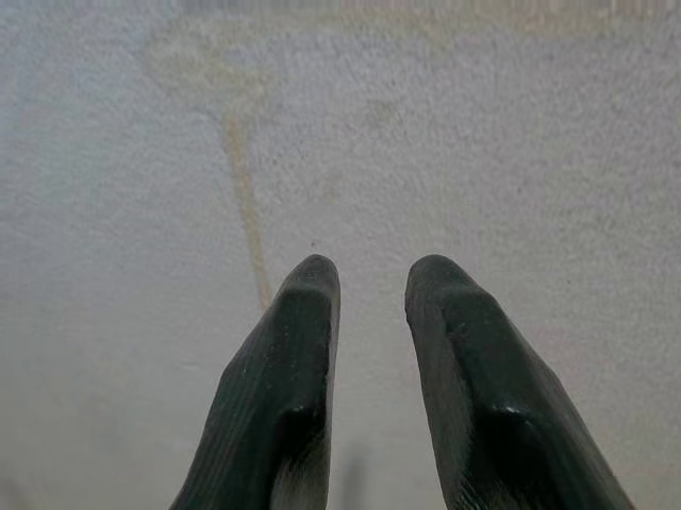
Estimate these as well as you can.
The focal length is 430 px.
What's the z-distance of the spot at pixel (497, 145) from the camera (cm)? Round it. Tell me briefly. Along the camera's viewing axis, the spot at pixel (497, 145) is 14cm out.
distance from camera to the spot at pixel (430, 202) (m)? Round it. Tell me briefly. The distance from the camera to the spot at pixel (430, 202) is 0.16m.
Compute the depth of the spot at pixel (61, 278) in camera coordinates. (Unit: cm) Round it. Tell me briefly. In camera coordinates, the spot at pixel (61, 278) has a depth of 25cm.
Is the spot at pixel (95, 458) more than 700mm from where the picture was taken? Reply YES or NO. NO
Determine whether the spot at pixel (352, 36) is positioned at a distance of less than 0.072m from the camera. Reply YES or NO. NO
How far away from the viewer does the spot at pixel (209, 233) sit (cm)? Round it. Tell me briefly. From the viewpoint of this photo, the spot at pixel (209, 233) is 20cm away.
